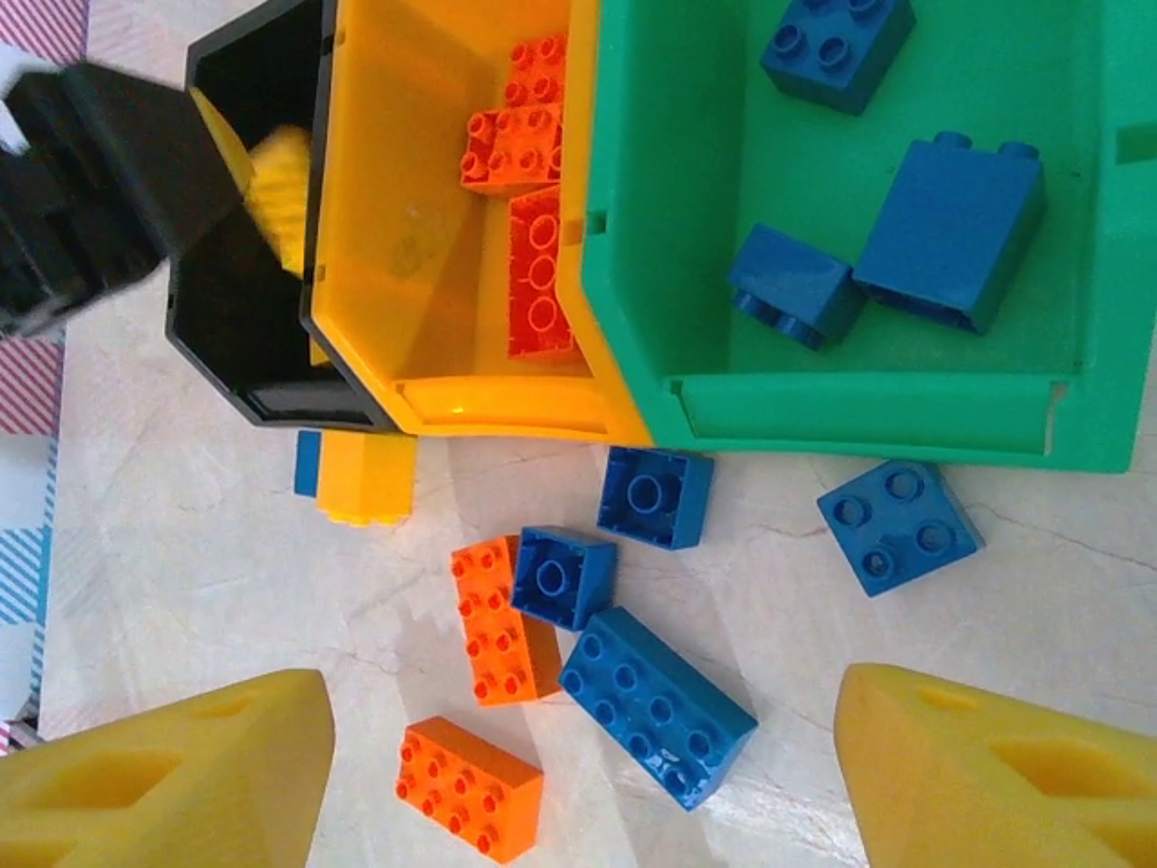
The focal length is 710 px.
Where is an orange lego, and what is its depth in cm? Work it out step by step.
Location: (463, 782)
Edge pixels: (400, 751), (535, 825)
Size in the image = sqrt((535 - 400)^2 + (825 - 751)^2) = 154 px
True size: about 6.7 cm
Depth = focal length * true size / size in the image = 710 * 6.7 / 154 = 30.9 cm
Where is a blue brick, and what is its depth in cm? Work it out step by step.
Location: (684, 731)
Edge pixels: (577, 644), (727, 769)
Size in the image = sqrt((727 - 577)^2 + (769 - 644)^2) = 195 px
True size: about 6.3 cm
Depth = focal length * true size / size in the image = 710 * 6.3 / 195 = 22.9 cm
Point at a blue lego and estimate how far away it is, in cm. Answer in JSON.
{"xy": [828, 55], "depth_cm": 21.0}
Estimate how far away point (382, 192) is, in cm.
27.2
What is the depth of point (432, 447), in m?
0.334
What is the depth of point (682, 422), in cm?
21.0
